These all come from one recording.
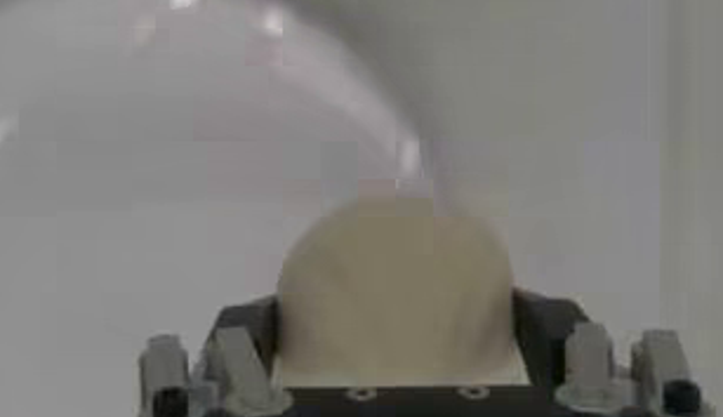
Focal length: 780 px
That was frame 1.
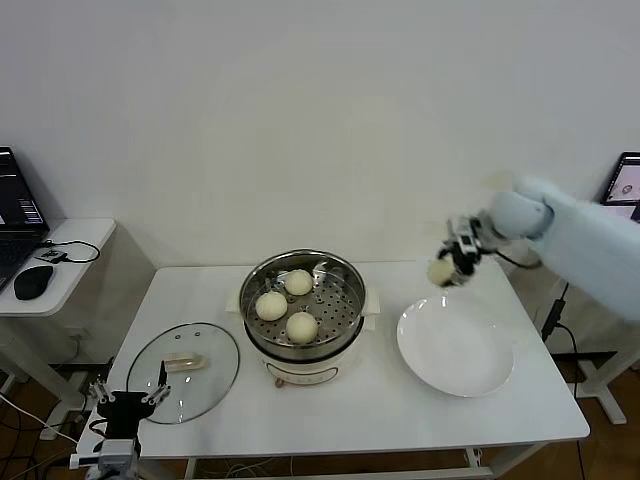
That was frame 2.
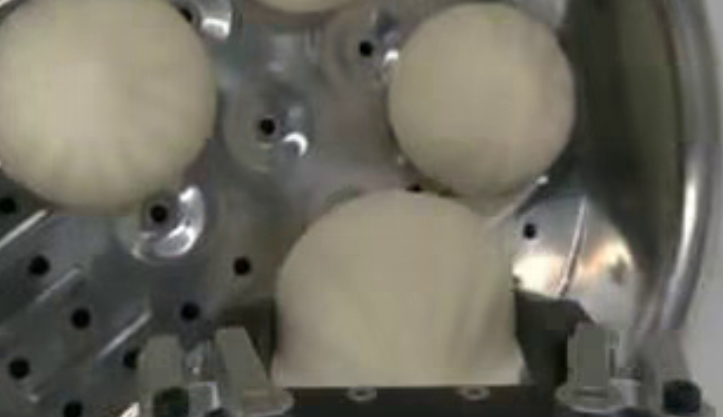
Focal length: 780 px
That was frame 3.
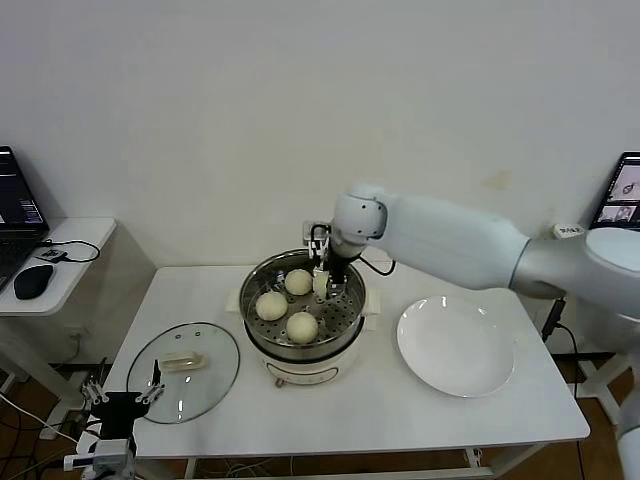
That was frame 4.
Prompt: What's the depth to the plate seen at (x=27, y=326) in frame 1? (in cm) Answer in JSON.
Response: {"estimate_cm": 38.3}

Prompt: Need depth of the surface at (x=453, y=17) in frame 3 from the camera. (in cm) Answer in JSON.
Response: {"estimate_cm": 28.0}

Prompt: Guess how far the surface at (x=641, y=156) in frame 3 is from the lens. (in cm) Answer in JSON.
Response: {"estimate_cm": 28.9}

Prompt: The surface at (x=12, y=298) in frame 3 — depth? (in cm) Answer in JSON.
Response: {"estimate_cm": 26.6}

